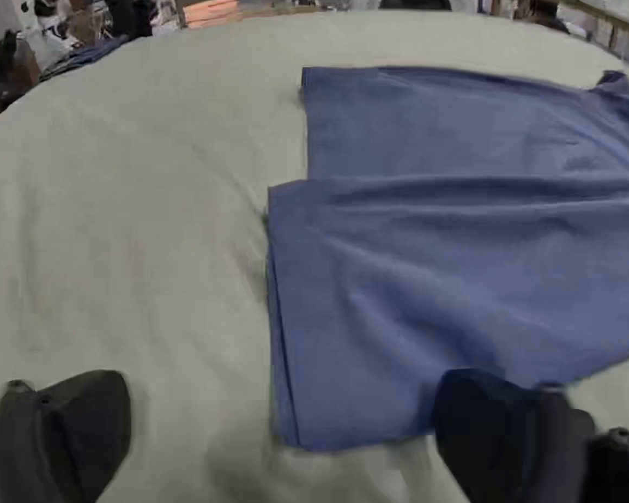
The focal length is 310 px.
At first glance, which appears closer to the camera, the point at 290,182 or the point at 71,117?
the point at 290,182

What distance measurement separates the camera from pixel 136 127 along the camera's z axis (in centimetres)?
28.4

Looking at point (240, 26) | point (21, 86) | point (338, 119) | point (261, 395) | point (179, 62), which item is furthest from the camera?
point (21, 86)

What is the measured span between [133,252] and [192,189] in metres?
0.06

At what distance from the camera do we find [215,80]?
13.90 inches

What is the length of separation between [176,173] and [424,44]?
1.569 ft

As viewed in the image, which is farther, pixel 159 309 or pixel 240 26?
pixel 240 26

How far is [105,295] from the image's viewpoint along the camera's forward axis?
6.16 inches

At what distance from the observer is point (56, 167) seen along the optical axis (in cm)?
25.2

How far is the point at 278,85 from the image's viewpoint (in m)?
0.32

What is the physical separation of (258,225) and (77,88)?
619 mm

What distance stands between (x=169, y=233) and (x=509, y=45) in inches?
28.92

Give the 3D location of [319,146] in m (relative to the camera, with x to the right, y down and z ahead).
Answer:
(0.005, -0.081, 0.229)

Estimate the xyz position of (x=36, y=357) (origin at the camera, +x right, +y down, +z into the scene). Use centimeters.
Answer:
(-16.4, 6.9, 12.9)

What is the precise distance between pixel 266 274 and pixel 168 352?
66mm

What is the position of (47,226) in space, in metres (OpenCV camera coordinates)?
(-0.223, -0.017, 0.196)

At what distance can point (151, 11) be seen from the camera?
1096 mm

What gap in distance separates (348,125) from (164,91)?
0.27 meters

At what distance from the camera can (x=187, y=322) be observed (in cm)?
14.7

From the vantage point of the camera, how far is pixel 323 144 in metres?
0.23

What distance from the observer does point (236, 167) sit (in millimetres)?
223

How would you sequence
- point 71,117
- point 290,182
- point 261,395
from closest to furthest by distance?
point 261,395 < point 290,182 < point 71,117

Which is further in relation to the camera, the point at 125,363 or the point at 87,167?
the point at 87,167
